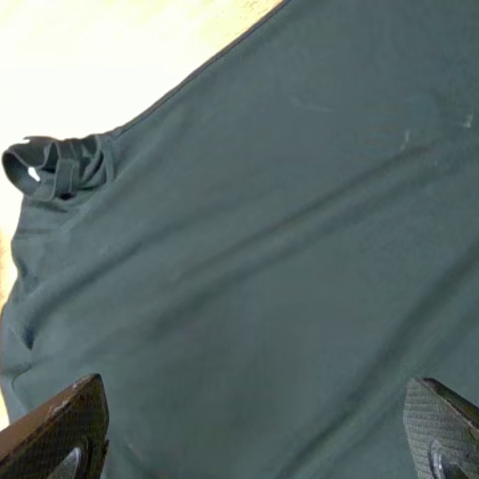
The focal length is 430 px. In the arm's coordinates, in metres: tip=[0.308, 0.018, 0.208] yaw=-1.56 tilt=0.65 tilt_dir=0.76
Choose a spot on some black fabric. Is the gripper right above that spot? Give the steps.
Black fabric: at (386, 210)
Where the gripper would land: (418, 299)
Offset right in the image ≈ -0.020 m
Offset up in the image ≈ 0.060 m
Image right, in the arm's axes = (cos(yaw), sin(yaw)) = (cos(-1.56), sin(-1.56)) = (0.011, -1.000)
Image up, in the arm's axes = (-sin(yaw), cos(yaw)) = (1.000, 0.011)
Move = offset right × image right + offset up × image up = -0.020 × (0.011, -1.000) + 0.060 × (1.000, 0.011) = (0.060, 0.021) m
New position = tip + move = (0.308, 0.018) + (0.060, 0.021) = (0.368, 0.039) m
Length of the move = √(0.060² + 0.021²) = 0.064 m
Lined up (within 0.02 m)? 0.064 ≥ 0.02, so no
